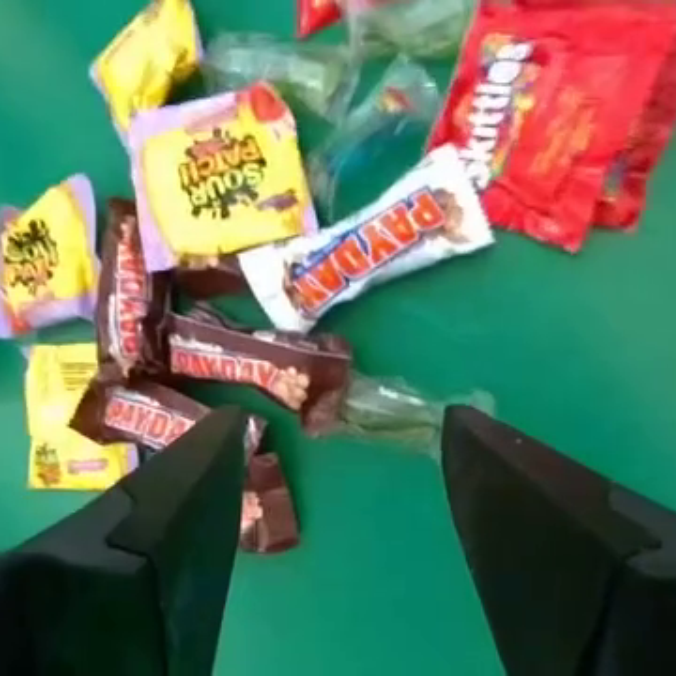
Measured along the approach axis, the fingertips are short of the brown Payday bar seen at x=295, y=365 by 13.2 cm.
The sideways correction needed to align the end effector with the brown Payday bar seen at x=295, y=365 is 0.5 cm left.
